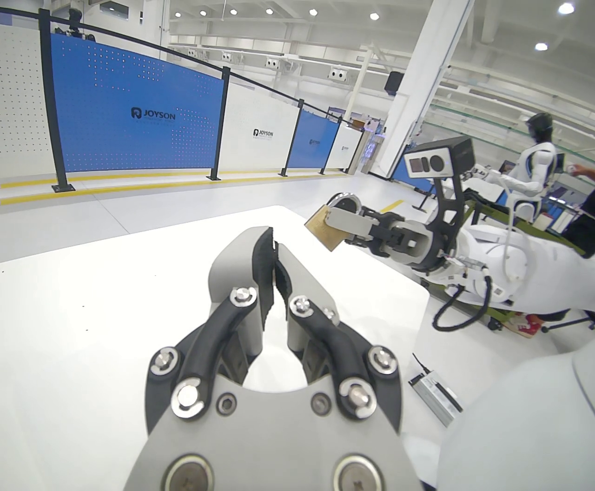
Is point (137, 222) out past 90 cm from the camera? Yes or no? yes
